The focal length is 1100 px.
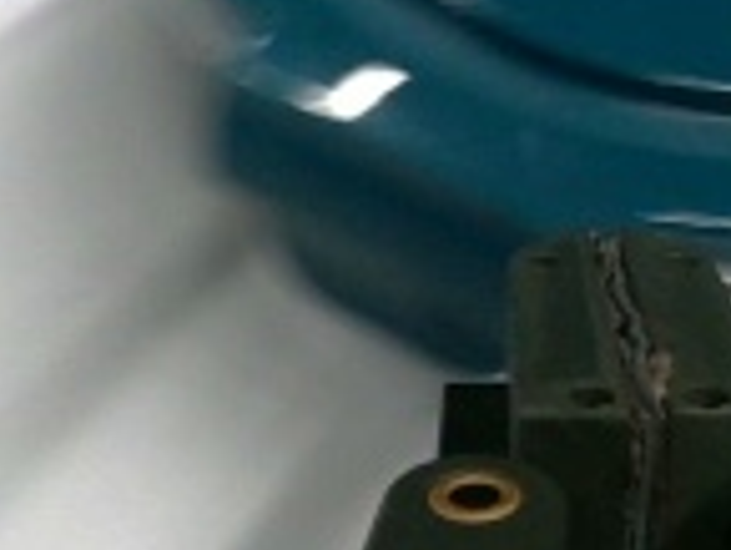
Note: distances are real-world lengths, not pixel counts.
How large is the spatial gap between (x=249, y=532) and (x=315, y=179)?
0.06m

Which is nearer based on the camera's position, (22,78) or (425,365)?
(425,365)

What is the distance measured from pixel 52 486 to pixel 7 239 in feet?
0.15

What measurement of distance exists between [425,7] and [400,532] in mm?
84

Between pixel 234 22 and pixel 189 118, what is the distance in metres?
0.08

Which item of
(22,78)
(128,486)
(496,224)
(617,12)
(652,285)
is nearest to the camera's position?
(652,285)

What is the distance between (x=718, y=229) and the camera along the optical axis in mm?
106

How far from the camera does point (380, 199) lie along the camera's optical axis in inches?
4.99

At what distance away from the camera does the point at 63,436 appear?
0.17 m

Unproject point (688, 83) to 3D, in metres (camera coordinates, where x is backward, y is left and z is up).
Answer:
(-0.128, -0.039, 0.023)

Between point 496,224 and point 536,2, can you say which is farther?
point 536,2

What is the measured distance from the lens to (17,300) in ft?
0.60

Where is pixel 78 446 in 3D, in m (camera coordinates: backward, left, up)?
(-0.169, 0.042, -0.026)

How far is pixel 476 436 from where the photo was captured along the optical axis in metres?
0.09

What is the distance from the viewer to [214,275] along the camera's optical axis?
0.617 ft

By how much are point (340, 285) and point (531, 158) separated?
76 mm

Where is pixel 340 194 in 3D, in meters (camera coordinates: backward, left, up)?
(-0.137, 0.003, 0.010)

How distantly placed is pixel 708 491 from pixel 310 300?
4.60 inches

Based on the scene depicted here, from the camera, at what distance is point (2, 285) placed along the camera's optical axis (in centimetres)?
18.5

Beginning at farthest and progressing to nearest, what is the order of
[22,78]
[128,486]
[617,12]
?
[22,78], [128,486], [617,12]

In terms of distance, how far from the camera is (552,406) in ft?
0.25

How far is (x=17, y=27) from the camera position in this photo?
21.9cm

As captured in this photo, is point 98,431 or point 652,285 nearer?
point 652,285
